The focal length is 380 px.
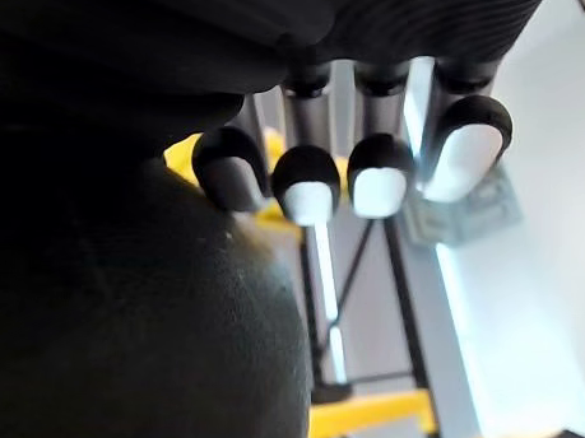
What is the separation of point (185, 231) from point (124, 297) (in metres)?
0.022

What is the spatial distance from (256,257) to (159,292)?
35mm

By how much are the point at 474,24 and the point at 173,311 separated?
0.085m

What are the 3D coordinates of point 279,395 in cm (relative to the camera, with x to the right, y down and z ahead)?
(-0.3, 4.6, 10.2)

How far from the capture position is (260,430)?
96mm

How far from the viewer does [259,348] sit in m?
0.100

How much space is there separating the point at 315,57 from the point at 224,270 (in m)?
0.056

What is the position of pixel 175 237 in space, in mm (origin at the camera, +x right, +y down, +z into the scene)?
(-27, 4, 93)

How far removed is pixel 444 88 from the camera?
95 millimetres

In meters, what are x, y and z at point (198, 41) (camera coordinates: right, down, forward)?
(-0.014, -0.027, 0.059)

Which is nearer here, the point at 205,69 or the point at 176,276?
the point at 205,69

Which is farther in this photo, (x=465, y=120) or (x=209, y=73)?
(x=465, y=120)

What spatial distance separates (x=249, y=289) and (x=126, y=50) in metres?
0.065

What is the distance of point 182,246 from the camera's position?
0.307 ft

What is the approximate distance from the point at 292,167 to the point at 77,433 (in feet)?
0.253

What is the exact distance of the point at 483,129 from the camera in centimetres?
9.2

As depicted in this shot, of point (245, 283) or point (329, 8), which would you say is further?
point (245, 283)

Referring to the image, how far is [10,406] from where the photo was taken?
2.53 inches

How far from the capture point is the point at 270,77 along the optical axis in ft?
0.233

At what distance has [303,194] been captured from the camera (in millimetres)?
113

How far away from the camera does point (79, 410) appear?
0.070 meters
